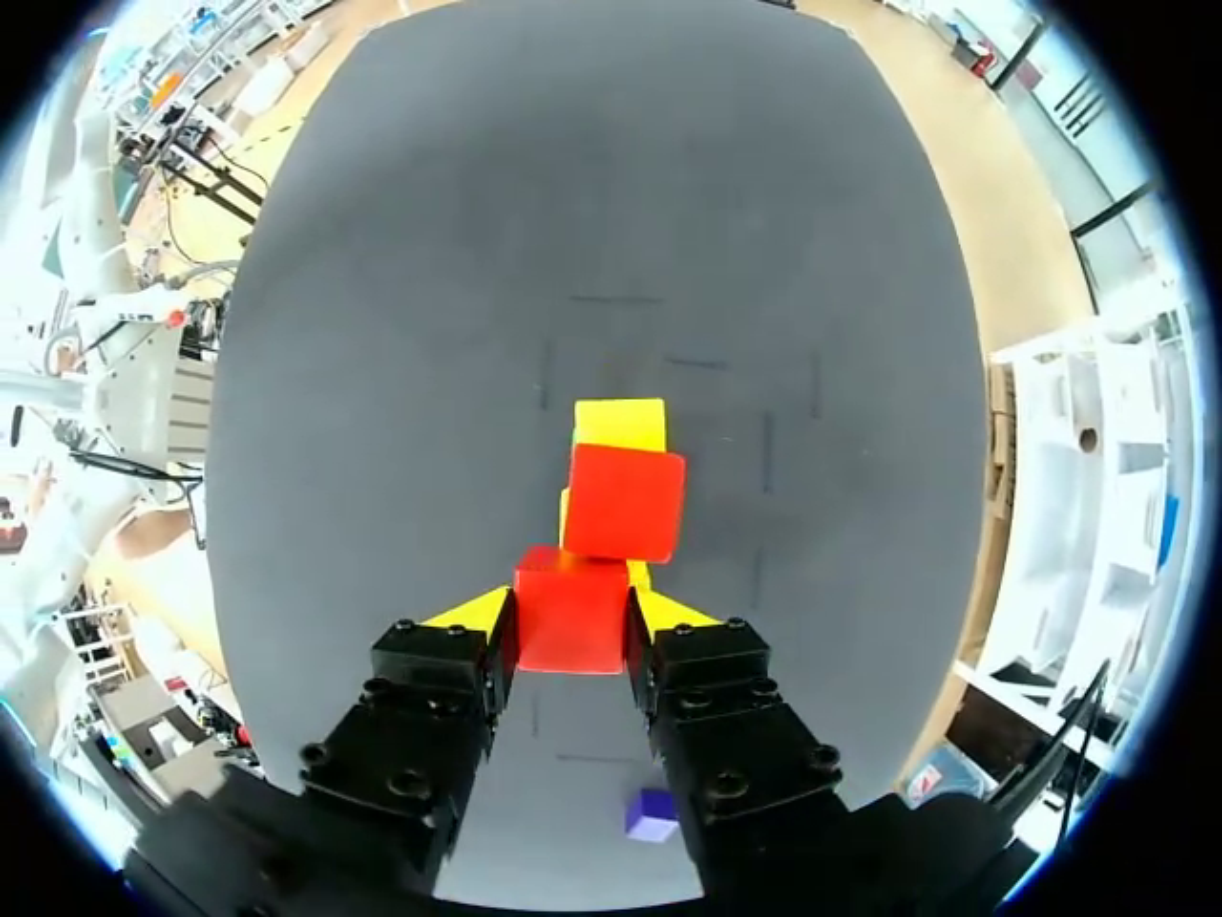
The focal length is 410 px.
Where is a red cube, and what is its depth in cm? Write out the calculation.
Pixel: (625, 491)
Edges: (570, 498), (680, 510)
Apparent size = √((680 - 570)² + (510 - 498)²) = 111 px
Physical size ≈ 2.9 cm
Depth = focal length · physical size / apparent size = 410 · 2.9 / 111 = 10.7 cm
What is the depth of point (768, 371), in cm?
21.7
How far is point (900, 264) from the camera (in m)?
0.209
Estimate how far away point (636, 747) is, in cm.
21.3
